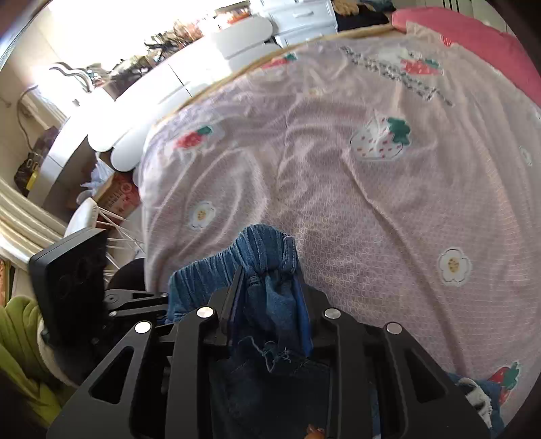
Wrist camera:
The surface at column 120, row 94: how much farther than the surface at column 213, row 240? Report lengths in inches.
22.0
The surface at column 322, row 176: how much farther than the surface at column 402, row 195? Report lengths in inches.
1.3
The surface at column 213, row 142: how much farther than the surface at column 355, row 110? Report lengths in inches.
2.2
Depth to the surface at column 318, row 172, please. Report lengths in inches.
7.7
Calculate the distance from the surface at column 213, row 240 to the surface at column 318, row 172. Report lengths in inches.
4.9
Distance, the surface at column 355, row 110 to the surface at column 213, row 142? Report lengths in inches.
7.4
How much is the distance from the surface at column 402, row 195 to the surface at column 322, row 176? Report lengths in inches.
3.2
